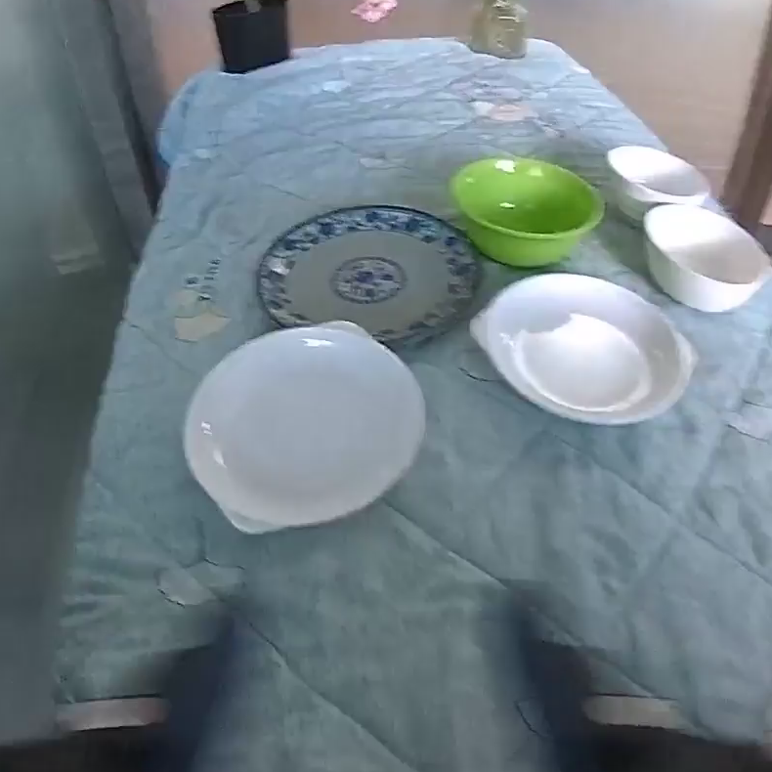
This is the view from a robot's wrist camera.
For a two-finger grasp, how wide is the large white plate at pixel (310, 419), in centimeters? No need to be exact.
15 cm

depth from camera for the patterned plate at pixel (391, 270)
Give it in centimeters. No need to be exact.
47 cm

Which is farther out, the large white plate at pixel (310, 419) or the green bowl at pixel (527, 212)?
the green bowl

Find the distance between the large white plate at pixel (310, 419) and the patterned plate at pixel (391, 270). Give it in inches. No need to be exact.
6 in

